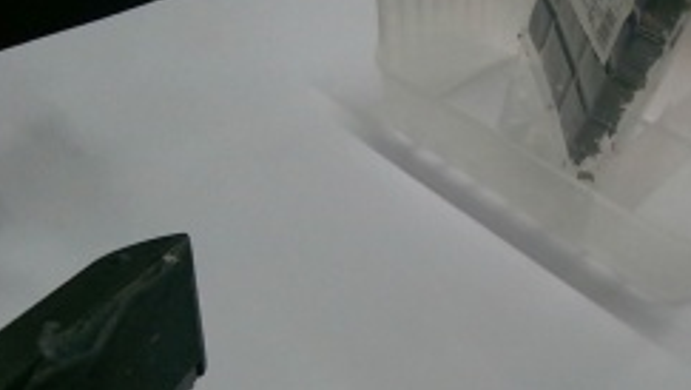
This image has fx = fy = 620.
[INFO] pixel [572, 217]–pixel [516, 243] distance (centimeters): 3.6
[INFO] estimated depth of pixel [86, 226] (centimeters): 36.7
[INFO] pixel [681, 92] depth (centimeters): 35.3
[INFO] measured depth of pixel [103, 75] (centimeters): 47.8
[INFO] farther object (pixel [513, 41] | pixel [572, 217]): pixel [513, 41]
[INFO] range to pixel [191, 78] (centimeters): 46.4
